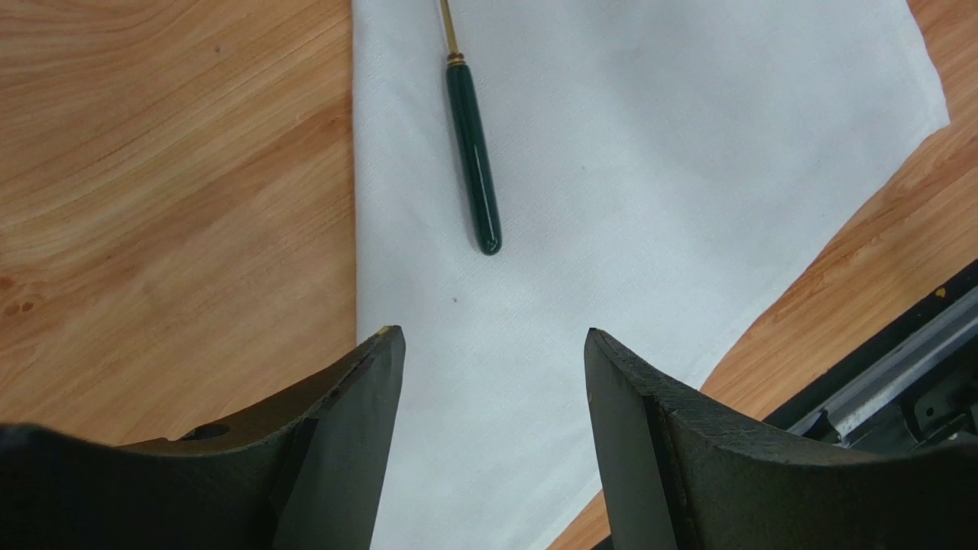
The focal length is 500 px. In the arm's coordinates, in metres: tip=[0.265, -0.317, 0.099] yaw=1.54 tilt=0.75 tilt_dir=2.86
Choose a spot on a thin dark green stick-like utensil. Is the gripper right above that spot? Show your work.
Thin dark green stick-like utensil: pixel (470, 136)
Going straight down, the gripper lands at: (451, 291)
Offset right in the image ~ 0.007 m
Offset up in the image ~ 0.070 m
Image right, in the arm's axes = (cos(yaw), sin(yaw)) = (cos(1.54), sin(1.54)) = (0.031, 1.000)
Image up, in the arm's axes = (-sin(yaw), cos(yaw)) = (-1.000, 0.031)
Move = offset right * image right + offset up * image up = 0.007 * (0.031, 1.000) + 0.070 * (-1.000, 0.031) = (-0.070, 0.009) m
Target = tip + move = (0.265, -0.317) + (-0.070, 0.009) = (0.195, -0.308) m
Length of the move = sqrt((-0.070)**2 + 0.009**2) = 0.071 m
Lined up (within 0.02 m)? 0.071 >= 0.02, so no
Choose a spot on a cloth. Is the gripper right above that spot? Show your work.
Cloth: pixel (701, 123)
Going straight down, the gripper lands at: (451, 291)
Offset right in the image ~ 0.127 m
Offset up in the image ~ 0.083 m
Image right, in the arm's axes = (cos(yaw), sin(yaw)) = (cos(1.54), sin(1.54)) = (0.031, 1.000)
Image up, in the arm's axes = (-sin(yaw), cos(yaw)) = (-1.000, 0.031)
Move = offset right * image right + offset up * image up = 0.127 * (0.031, 1.000) + 0.083 * (-1.000, 0.031) = (-0.079, 0.130) m
Target = tip + move = (0.265, -0.317) + (-0.079, 0.130) = (0.186, -0.187) m
Length of the move = sqrt((-0.079)**2 + 0.130**2) = 0.152 m
Lined up (within 0.02 m)? 0.152 >= 0.02, so no
